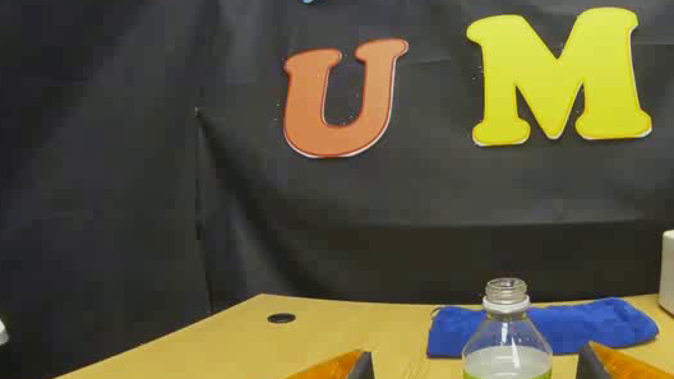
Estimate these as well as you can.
At what distance from the camera does the spot at pixel (x=319, y=342) appear in cm? Leave out the unit.
58.4

At what distance from the camera does the spot at pixel (x=254, y=96) appear in cm? Leave out the unit.
95.6

At what distance from the camera does the spot at pixel (x=529, y=148) appear in cm? Leave out the unit.
65.2

